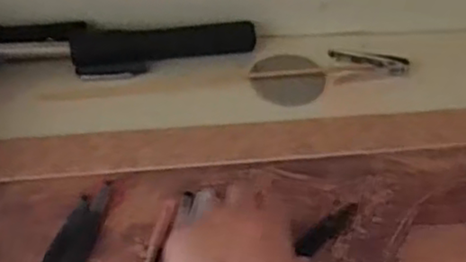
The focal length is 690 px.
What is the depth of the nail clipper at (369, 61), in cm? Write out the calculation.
Endpoints: (328, 56), (410, 66)
Real size: about 7.6 cm
Size in pixels = sqrt((410 - 328)^2 + (66 - 56)^2) = 83 px
Depth = focal length * real size / size in pixels = 690 * 7.6 / 83 = 63.2 cm
